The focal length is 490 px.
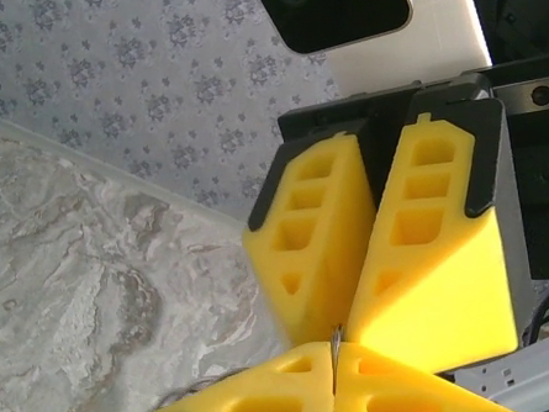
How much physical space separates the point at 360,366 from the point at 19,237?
624 millimetres

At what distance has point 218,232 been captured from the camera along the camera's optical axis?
0.737 meters

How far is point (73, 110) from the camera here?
0.762 metres

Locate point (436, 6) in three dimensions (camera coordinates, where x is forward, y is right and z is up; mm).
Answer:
(136, 47, 59)

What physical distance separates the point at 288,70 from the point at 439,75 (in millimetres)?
515

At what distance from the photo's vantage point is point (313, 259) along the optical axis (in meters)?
0.106

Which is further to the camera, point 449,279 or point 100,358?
point 100,358

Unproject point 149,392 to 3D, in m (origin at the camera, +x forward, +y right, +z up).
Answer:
(0.546, -0.134, -0.202)

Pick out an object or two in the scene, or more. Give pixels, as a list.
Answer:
- thin metal keyring [333, 341]

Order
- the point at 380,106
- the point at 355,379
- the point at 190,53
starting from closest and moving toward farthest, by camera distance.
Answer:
the point at 355,379
the point at 380,106
the point at 190,53

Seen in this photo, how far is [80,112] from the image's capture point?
0.763m

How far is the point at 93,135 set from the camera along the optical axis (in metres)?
0.787

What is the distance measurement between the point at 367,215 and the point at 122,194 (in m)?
0.636

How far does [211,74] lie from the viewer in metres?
0.674

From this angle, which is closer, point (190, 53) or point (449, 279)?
point (449, 279)

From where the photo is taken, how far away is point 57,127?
0.791 m

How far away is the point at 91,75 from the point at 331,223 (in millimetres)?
689

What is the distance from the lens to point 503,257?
9.4cm
